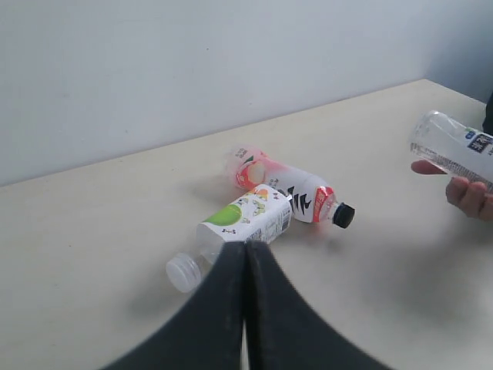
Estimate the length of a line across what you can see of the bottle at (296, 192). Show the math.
Real span ~ 20.2 cm
Edges: (226, 157), (351, 220)
Span in pixels = sqrt((351 - 226)**2 + (220 - 157)**2) = 140 px
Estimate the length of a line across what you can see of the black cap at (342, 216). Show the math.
Real span ~ 2.9 cm
Edges: (338, 225), (349, 206)
Span in pixels = sqrt((349 - 338)**2 + (225 - 206)**2) = 22 px
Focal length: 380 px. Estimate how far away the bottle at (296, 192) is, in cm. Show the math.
Depth = focal length * real span / span in pixels = 380 * 20.2 / 140 = 54.8 cm
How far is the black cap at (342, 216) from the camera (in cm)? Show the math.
Depth = focal length * real span / span in pixels = 380 * 2.9 / 22 = 50.1 cm
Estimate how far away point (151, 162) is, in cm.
64.7
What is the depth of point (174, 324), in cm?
7.2
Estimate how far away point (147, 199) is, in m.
0.569
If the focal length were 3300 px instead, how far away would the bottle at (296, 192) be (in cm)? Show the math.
Depth = focal length * real span / span in pixels = 3300 * 20.2 / 140 = 476.1 cm
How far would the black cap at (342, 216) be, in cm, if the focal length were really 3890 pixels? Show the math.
Depth = focal length * real span / span in pixels = 3890 * 2.9 / 22 = 512.8 cm
